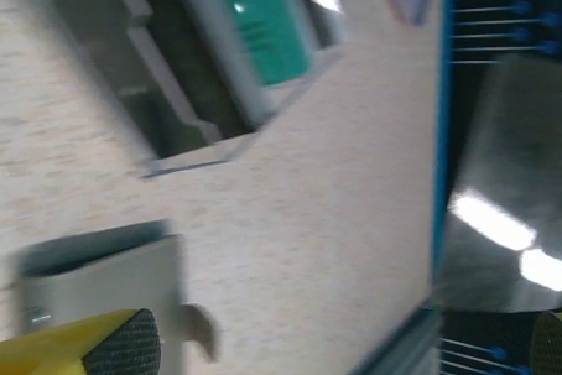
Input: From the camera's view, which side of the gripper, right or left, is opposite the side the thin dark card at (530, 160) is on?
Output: left
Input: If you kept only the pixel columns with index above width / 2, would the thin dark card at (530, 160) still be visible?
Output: yes
